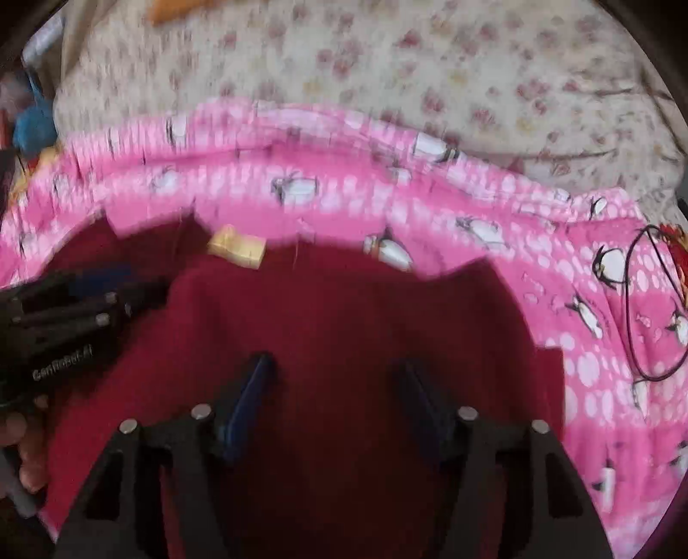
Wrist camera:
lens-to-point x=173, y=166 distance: 28.3 cm
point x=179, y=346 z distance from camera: 10.6 cm
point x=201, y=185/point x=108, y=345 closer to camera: Point x=108, y=345
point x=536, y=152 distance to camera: 20.6 cm
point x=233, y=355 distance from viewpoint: 10.8 cm
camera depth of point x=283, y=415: 9.5 cm
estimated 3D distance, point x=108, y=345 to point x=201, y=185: 23.0 cm
